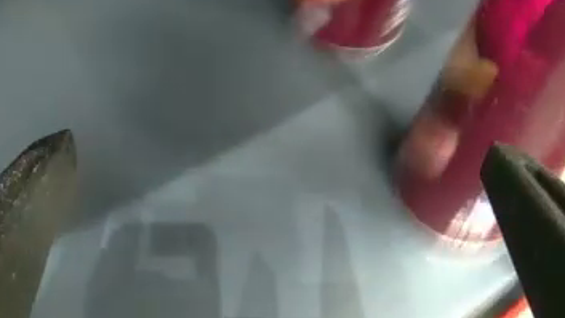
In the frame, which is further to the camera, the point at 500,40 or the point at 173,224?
the point at 173,224

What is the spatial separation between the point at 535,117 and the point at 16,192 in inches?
5.46

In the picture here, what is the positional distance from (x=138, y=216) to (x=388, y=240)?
11.3cm

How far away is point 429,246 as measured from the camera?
0.241m

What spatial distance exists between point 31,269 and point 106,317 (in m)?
0.123

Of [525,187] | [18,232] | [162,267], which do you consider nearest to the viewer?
[18,232]

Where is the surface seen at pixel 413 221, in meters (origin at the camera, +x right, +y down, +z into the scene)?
(0.059, 0.029, 0.245)

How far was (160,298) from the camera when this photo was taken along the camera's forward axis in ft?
0.700

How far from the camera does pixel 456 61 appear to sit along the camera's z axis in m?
0.182

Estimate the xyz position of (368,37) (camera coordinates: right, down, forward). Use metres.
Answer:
(0.045, -0.065, 0.290)

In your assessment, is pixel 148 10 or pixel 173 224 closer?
pixel 173 224

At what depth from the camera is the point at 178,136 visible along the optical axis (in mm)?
258

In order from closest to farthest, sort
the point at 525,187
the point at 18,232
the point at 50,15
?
the point at 18,232 < the point at 525,187 < the point at 50,15

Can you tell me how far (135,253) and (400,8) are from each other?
18.1 cm

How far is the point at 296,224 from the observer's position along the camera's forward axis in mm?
239

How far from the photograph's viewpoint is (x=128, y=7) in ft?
0.990

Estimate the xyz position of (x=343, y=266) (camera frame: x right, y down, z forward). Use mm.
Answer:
(26, 47, 231)

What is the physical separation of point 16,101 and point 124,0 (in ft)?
0.291

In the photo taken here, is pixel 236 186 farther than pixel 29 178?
Yes

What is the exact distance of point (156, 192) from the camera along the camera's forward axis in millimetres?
240

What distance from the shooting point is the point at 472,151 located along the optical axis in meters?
0.186

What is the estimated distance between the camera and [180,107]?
0.267m

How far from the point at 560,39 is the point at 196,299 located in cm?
15.7
